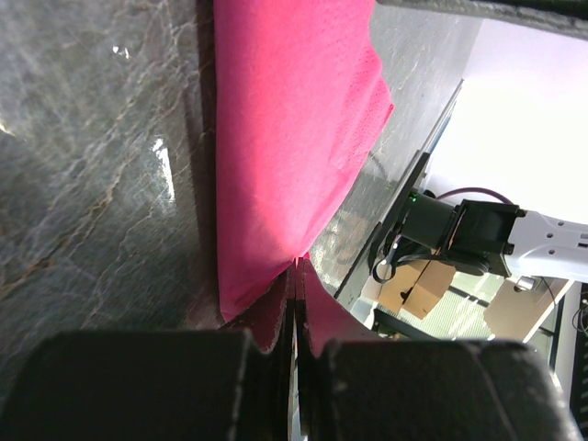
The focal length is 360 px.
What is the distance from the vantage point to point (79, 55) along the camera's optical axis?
51 millimetres

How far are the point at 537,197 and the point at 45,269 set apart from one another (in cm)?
82.9

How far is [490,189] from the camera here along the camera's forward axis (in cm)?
75.3

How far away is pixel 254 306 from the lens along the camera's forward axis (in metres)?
0.095

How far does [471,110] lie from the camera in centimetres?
66.0

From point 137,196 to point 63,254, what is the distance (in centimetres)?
1.7

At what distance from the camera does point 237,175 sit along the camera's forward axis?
0.293 ft

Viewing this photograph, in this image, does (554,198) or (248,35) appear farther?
(554,198)

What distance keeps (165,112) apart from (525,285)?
3.707 ft

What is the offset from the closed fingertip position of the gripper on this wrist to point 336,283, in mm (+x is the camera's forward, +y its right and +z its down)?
(171, 35, 36)

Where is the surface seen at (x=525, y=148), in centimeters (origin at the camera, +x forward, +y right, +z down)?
(65.4, 41.4, -13.5)

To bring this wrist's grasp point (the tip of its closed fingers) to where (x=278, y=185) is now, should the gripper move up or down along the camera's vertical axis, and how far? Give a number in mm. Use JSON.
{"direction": "up", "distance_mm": 29}

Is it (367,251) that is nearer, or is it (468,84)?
(367,251)

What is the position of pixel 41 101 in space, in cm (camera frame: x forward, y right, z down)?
(5.0, -3.6, -1.7)

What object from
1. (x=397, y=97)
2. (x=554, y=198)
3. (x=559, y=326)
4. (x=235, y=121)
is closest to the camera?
(x=235, y=121)

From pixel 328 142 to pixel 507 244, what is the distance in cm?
35.7

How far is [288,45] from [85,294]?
0.067m

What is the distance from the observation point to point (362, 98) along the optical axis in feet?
0.485

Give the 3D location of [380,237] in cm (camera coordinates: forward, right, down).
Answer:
(42.1, 9.5, 1.8)

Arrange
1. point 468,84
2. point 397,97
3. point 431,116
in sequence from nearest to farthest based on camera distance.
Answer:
point 397,97, point 431,116, point 468,84

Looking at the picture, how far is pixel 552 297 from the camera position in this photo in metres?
0.923

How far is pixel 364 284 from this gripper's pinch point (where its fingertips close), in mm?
347

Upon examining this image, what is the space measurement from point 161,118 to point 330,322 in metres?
0.058

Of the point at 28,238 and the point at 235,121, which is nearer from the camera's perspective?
the point at 28,238

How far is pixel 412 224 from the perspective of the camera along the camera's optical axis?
18.30 inches

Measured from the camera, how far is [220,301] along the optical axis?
4.66 inches

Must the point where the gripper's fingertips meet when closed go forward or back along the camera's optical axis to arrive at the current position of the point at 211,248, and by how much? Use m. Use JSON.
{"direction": "back", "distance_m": 0.043}
